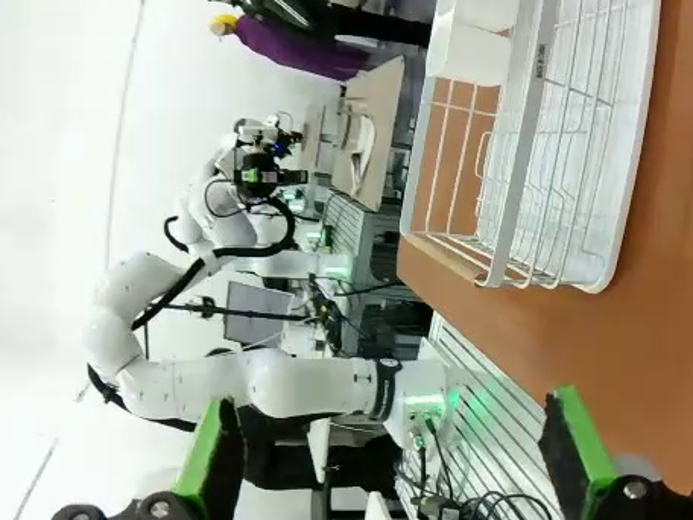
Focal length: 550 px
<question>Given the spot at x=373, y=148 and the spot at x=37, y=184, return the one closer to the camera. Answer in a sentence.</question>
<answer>Looking at the spot at x=373, y=148 and the spot at x=37, y=184, the camera sits closer to the spot at x=373, y=148.</answer>
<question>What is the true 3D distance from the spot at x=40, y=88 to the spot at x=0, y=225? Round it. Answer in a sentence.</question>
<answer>The direct distance between the spot at x=40, y=88 and the spot at x=0, y=225 works out to 109cm.</answer>
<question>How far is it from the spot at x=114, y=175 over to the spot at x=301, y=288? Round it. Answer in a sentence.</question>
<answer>The 3D distance between the spot at x=114, y=175 and the spot at x=301, y=288 comes to 182cm.</answer>
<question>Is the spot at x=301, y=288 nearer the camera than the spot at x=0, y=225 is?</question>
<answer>yes</answer>
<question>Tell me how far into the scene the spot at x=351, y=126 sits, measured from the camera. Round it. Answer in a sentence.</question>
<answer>The image puts the spot at x=351, y=126 at a depth of 287cm.</answer>
